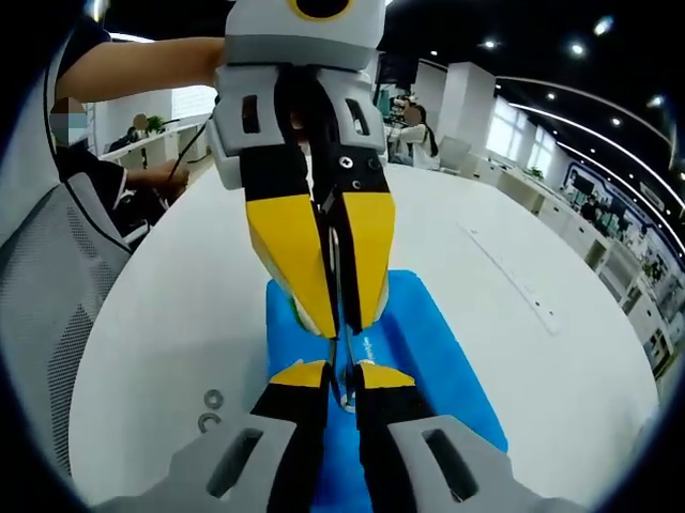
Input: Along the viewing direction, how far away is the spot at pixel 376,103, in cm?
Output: 154.4 cm
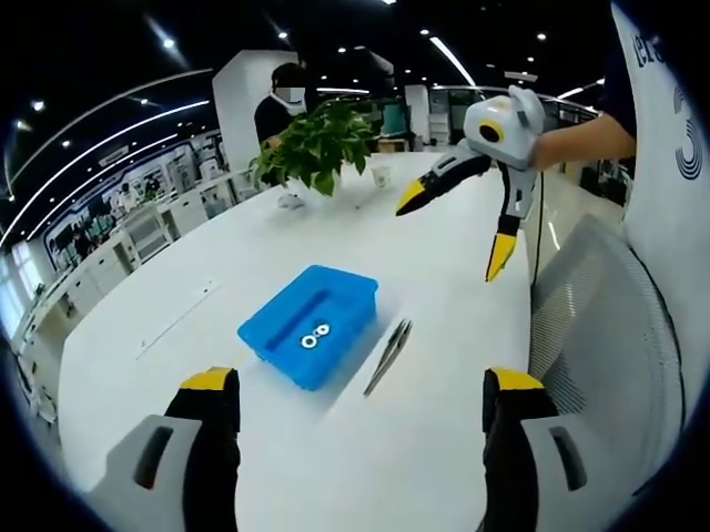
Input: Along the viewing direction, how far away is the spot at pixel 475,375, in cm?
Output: 22.6 cm
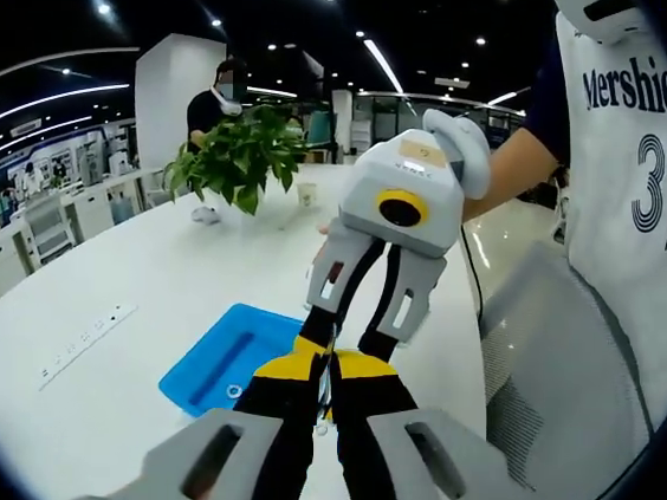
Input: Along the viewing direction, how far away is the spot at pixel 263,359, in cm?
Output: 29.5 cm
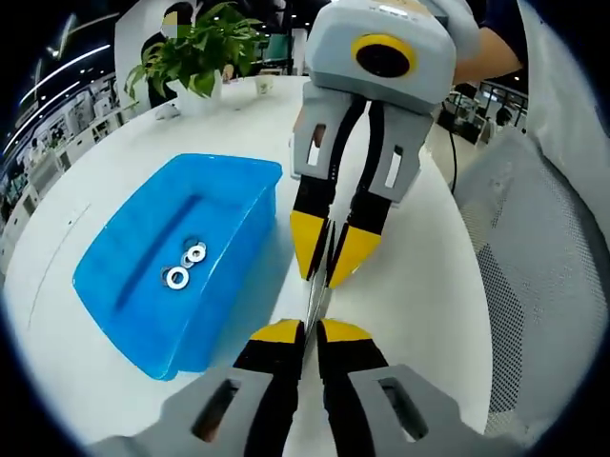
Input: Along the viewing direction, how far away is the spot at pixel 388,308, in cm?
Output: 13.3 cm
